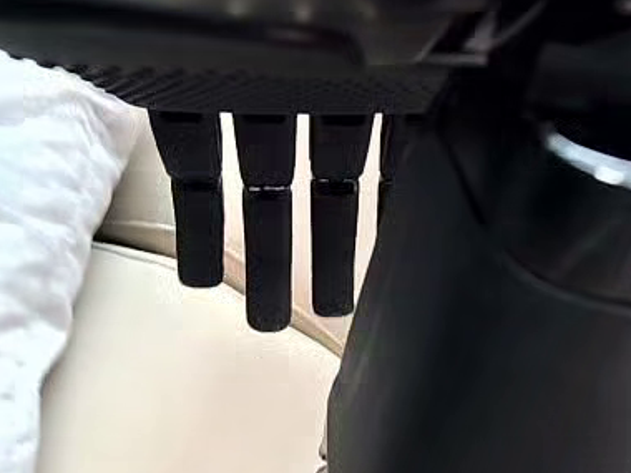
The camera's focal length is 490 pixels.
What's the z-distance of the spot at pixel column 78, row 271 from the camera?
12.4 inches
From the camera, how far is the spot at pixel column 10, row 238?
10.7 inches
I want to know how far the spot at pixel column 178, row 327 is from the camera.
13.7 inches
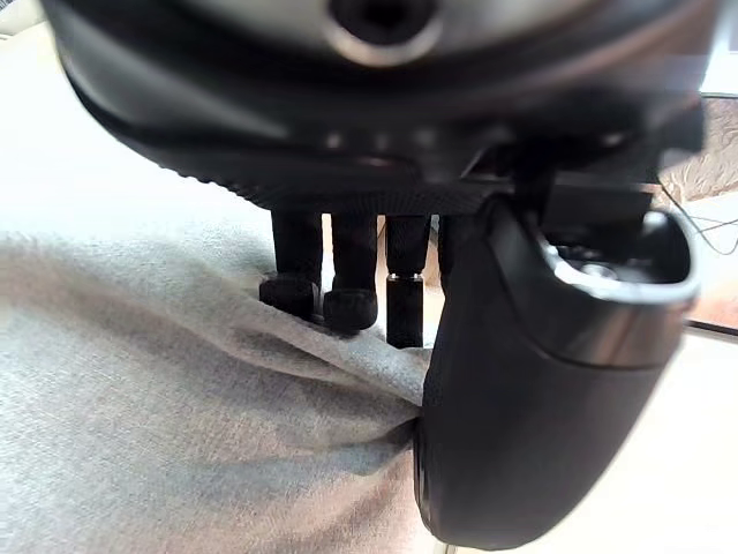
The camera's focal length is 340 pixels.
What's the z-distance of the spot at pixel column 506, row 526 from the camera?
2.6 inches
From the camera, how far is the spot at pixel column 162, row 486?
3.1 inches
I want to know how far the spot at pixel column 434, row 189 is from the camera.
2.4 inches
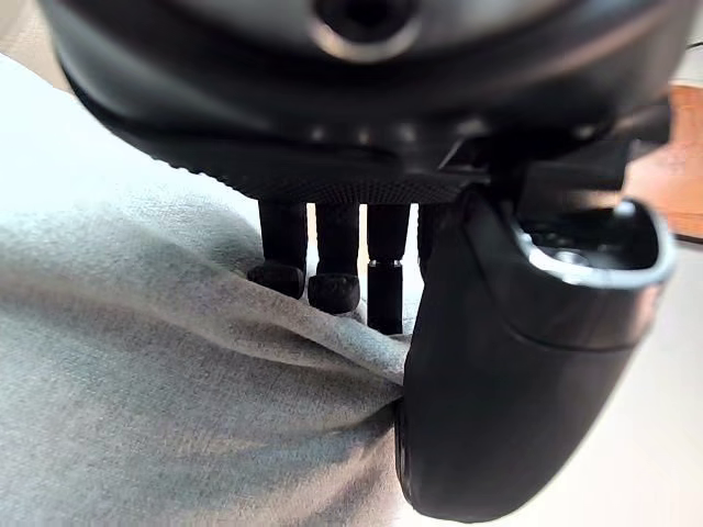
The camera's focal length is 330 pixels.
What's the z-distance of the spot at pixel column 34, row 411 from the camera?
2.9 inches
From the camera, how far is the spot at pixel column 123, row 221?
3.6 inches
I want to know how far the spot at pixel column 107, row 277 is from the camera.
3.3 inches
